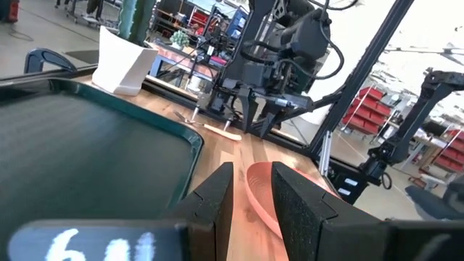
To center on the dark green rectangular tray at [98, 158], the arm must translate left.
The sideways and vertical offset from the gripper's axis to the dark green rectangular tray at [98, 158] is 22.1 centimetres left and 10.7 centimetres down.
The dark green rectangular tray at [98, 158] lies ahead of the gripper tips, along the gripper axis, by 23.1 centimetres.
